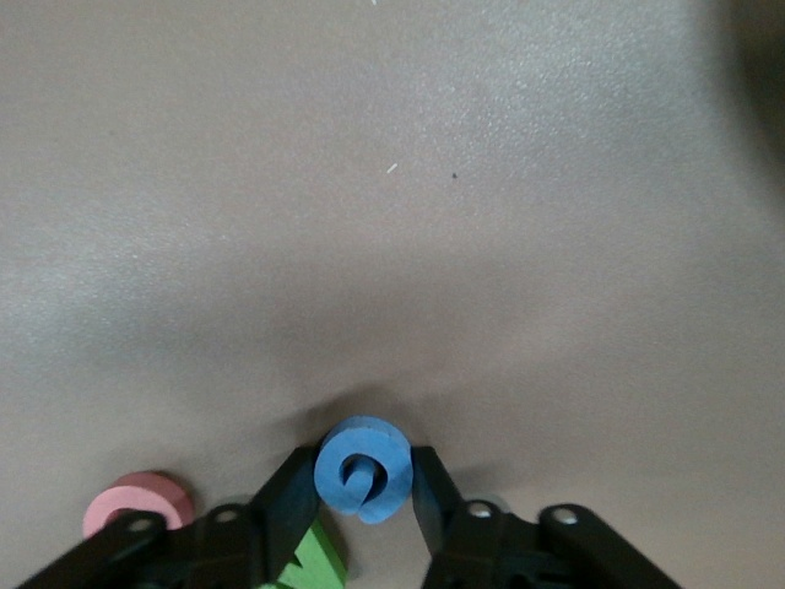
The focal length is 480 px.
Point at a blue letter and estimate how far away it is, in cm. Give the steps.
Location: (362, 470)
Edges: (350, 515), (383, 420)
Apparent size = √((383 - 350)² + (515 - 420)²) = 101 px
Physical size ≈ 3.0 cm
Depth = focal length · physical size / apparent size = 480 · 3.0 / 101 = 14.3 cm
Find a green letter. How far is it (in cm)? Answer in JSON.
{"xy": [313, 561], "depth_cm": 15.2}
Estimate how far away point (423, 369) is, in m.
0.147
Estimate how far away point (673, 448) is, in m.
0.151
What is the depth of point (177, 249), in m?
0.142
